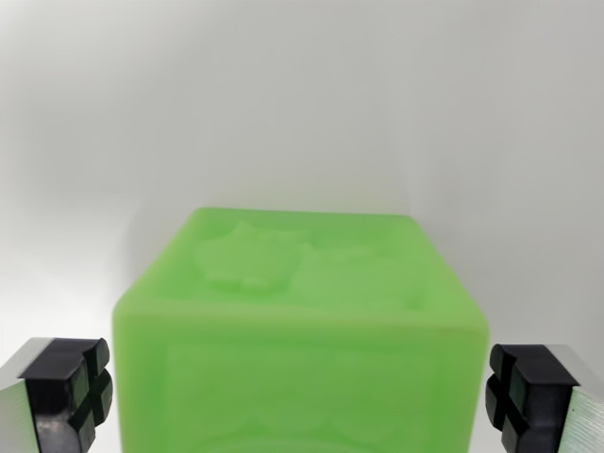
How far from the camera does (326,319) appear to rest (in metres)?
0.070

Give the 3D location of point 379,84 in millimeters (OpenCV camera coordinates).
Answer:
(16, -32, 107)

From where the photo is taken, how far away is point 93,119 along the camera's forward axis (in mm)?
109

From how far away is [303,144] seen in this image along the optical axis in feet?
0.363

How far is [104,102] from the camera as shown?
108mm

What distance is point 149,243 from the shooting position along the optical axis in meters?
0.118

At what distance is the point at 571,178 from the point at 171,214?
9.5 centimetres

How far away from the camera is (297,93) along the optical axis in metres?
0.107

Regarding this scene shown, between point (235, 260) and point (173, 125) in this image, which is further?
point (173, 125)

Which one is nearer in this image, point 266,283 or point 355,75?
point 266,283

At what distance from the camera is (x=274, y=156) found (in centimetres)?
11.1

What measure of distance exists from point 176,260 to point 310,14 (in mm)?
59

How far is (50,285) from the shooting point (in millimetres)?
122

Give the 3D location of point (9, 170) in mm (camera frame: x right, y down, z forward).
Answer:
(-70, -14, 113)

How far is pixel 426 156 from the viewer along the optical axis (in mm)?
111

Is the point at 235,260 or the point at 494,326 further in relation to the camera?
the point at 494,326

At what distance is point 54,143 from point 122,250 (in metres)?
0.029

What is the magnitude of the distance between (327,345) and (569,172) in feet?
0.254

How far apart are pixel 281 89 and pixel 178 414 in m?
0.070

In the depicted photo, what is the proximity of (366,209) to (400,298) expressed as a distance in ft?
0.138

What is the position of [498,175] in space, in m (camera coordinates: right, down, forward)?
(0.044, -0.012, 0.112)
